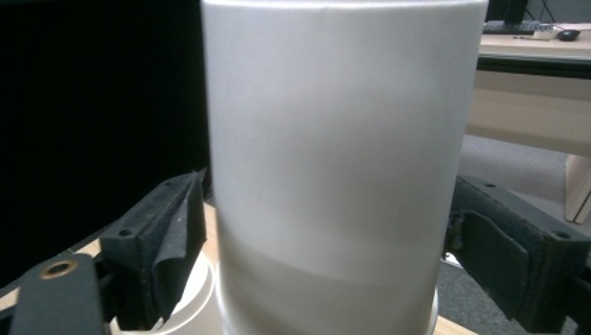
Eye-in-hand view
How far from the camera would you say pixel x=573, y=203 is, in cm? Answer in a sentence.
Seen from the camera, pixel x=573, y=203 lies at a depth of 142.2 cm.

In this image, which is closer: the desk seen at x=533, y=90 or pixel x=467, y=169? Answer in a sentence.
Between the desk seen at x=533, y=90 and pixel x=467, y=169, the one that comes first in depth is the desk seen at x=533, y=90.

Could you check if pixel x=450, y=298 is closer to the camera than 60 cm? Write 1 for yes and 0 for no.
0

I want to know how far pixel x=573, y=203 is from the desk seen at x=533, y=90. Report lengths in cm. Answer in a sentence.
Pixel x=573, y=203 and the desk seen at x=533, y=90 sit about 62.3 cm from each other.

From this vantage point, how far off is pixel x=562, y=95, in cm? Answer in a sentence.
Pixel x=562, y=95 is at a depth of 118.2 cm.

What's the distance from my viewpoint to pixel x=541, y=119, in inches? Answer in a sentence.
Pixel x=541, y=119 has a depth from the camera of 49.6 in.

